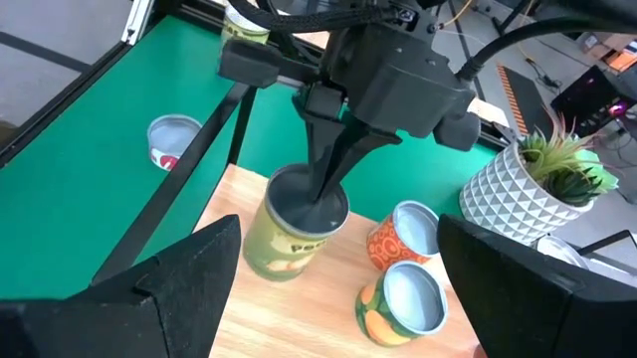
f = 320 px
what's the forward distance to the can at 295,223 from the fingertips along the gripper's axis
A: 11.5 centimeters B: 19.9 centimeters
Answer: A
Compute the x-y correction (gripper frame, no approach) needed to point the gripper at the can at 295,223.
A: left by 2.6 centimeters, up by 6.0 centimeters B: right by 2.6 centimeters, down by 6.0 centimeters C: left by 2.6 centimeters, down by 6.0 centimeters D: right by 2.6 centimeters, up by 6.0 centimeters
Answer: C
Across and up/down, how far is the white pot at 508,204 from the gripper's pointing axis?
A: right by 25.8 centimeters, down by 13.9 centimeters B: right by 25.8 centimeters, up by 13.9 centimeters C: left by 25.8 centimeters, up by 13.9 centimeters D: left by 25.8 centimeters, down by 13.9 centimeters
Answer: A
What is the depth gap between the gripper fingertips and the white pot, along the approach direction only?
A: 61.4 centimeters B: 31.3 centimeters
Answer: B
